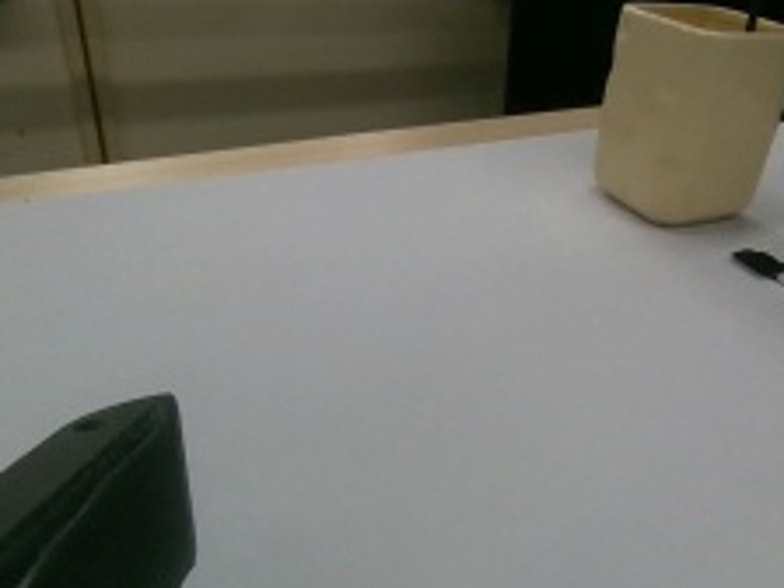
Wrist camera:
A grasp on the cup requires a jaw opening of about 96 millimeters.
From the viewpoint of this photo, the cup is 400 millimeters away.
